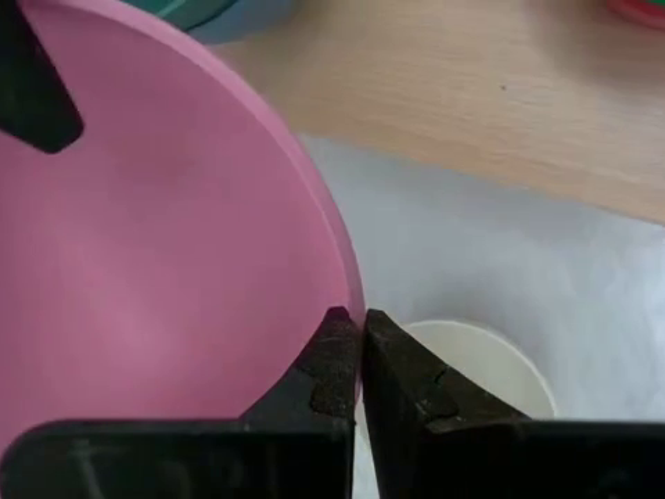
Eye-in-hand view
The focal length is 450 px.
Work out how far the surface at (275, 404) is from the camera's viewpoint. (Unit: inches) 2.4 inches
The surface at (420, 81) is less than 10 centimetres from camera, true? no
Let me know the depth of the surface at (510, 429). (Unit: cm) 3.8 centimetres
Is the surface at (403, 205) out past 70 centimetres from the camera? no
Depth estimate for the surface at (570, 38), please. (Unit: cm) 20.0 centimetres
